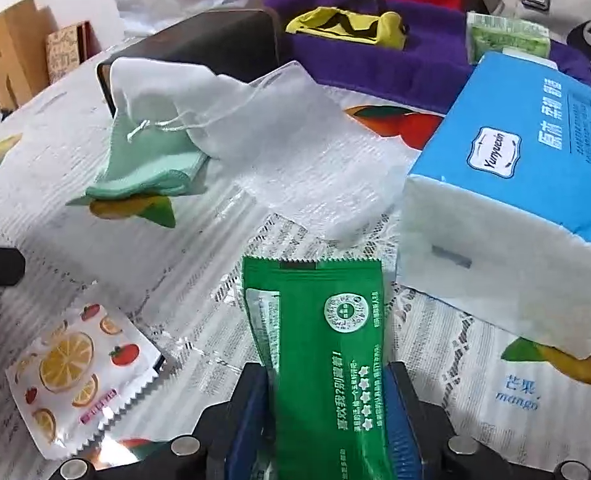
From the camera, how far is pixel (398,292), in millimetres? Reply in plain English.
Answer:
From where the picture was taken, pixel (398,292) is about 145 millimetres away.
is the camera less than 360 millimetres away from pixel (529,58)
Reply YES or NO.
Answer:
YES
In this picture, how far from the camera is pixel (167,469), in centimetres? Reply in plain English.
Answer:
Pixel (167,469) is at a depth of 6.4 centimetres.
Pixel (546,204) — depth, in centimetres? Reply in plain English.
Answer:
The range from the camera to pixel (546,204) is 9.5 centimetres.
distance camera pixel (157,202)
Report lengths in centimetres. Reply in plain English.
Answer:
In camera coordinates, pixel (157,202) has a depth of 20.0 centimetres.
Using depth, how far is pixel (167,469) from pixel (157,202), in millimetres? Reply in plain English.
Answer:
Going straight from pixel (167,469) to pixel (157,202) covers 159 millimetres.
